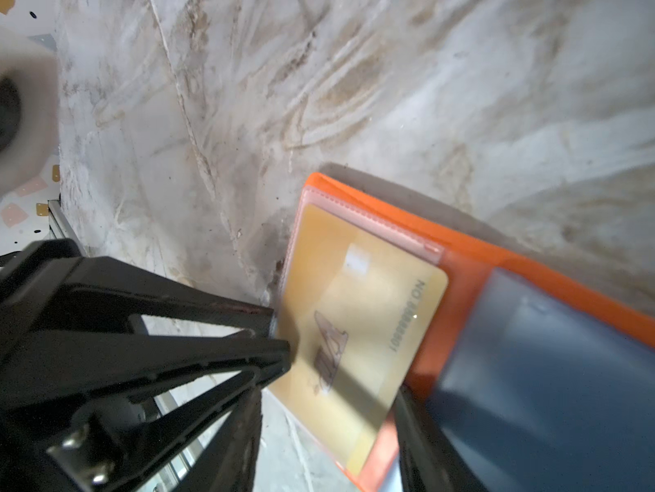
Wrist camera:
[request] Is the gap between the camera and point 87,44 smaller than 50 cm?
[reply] Yes
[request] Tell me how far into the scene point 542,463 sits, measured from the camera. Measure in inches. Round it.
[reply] 3 in
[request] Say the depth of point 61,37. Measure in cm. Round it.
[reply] 32 cm
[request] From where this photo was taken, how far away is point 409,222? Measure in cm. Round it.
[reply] 8 cm
